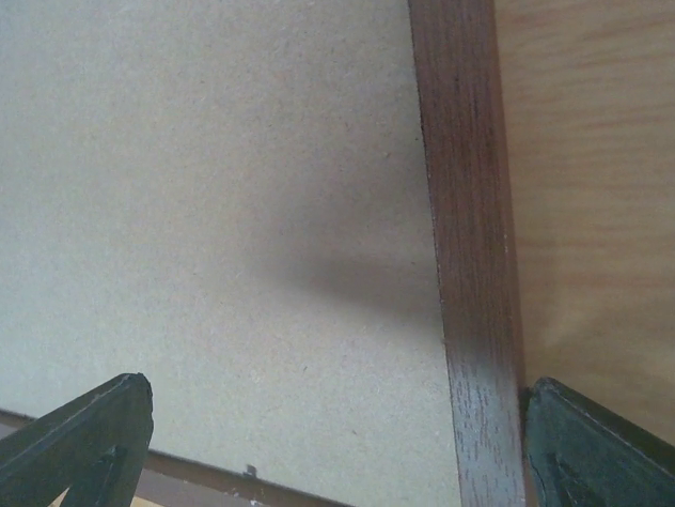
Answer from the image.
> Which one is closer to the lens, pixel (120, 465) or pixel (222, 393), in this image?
pixel (120, 465)
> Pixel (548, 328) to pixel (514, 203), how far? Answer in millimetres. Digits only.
31
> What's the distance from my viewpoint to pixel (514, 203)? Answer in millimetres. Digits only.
97
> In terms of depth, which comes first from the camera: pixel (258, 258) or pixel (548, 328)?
pixel (548, 328)
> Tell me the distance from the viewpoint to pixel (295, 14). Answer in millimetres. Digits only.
119
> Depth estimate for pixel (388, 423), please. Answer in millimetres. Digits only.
127
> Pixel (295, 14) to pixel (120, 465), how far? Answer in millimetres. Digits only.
121
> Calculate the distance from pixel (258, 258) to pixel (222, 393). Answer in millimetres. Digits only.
57
